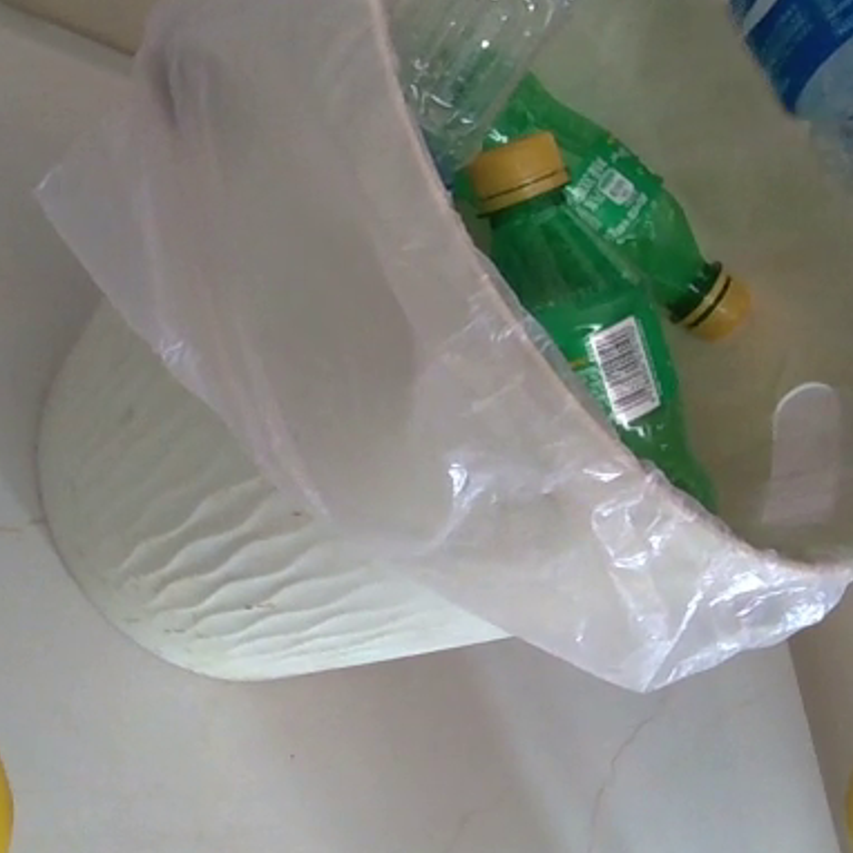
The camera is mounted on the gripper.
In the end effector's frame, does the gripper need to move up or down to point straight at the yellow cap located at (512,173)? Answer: up
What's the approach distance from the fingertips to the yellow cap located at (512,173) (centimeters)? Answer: 22.1 centimeters
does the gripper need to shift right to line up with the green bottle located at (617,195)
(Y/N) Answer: Y
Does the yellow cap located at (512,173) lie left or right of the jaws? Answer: right
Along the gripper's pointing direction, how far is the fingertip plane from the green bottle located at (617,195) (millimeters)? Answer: 293 millimeters
